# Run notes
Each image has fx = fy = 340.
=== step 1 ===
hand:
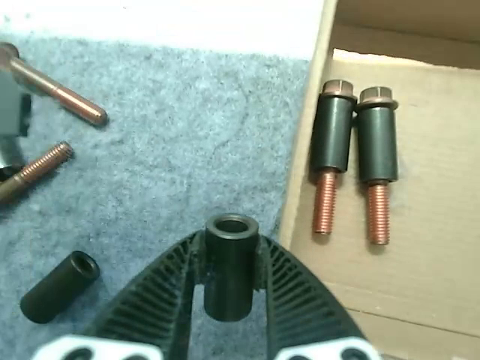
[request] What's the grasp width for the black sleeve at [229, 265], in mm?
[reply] Width-wise, the black sleeve at [229, 265] comes in at 18 mm.
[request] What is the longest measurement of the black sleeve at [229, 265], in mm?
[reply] The estimate for the length of the black sleeve at [229, 265] is 38 mm.
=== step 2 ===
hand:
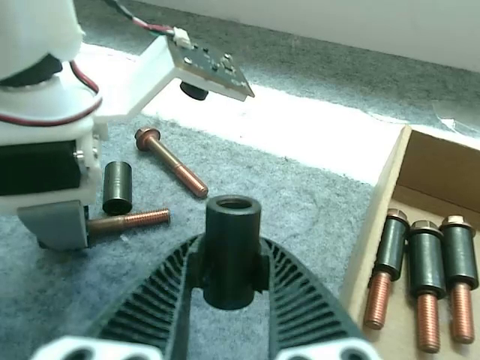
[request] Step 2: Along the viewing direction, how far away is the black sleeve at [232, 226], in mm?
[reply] The scene depth at the black sleeve at [232, 226] is 112 mm.
